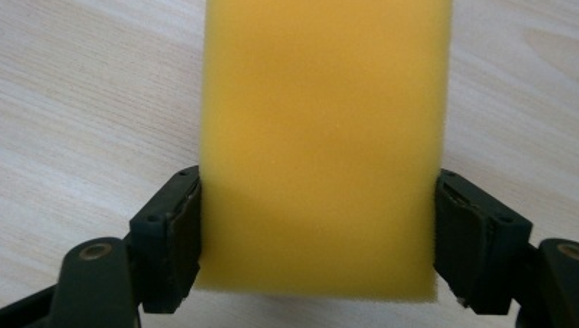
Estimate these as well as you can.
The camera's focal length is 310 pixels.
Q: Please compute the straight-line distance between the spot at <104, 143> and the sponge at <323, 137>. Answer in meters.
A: Approximately 0.104 m
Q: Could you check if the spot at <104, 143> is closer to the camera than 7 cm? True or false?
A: False
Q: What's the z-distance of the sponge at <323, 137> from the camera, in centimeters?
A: Approximately 8.8 cm
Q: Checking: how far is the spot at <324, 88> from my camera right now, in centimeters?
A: Approximately 8.8 cm
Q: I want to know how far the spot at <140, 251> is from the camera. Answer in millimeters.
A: Approximately 67 mm
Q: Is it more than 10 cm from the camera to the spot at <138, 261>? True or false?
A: False
